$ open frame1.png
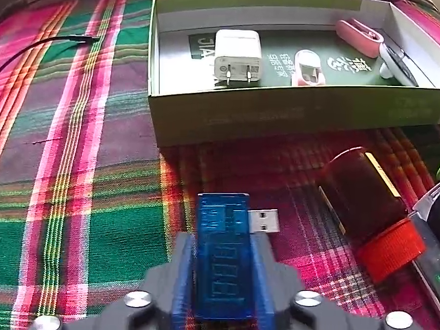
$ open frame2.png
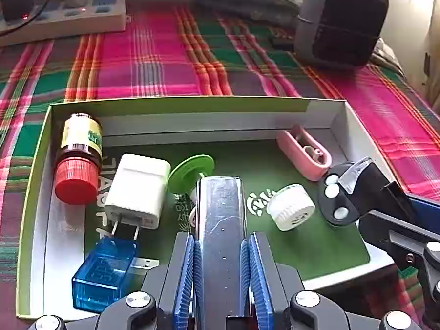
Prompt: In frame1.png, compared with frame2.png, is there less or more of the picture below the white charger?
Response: more

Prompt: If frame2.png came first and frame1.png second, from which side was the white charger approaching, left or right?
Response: left

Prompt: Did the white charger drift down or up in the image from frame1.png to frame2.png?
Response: down

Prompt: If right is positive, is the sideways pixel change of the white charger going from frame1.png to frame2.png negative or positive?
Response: negative

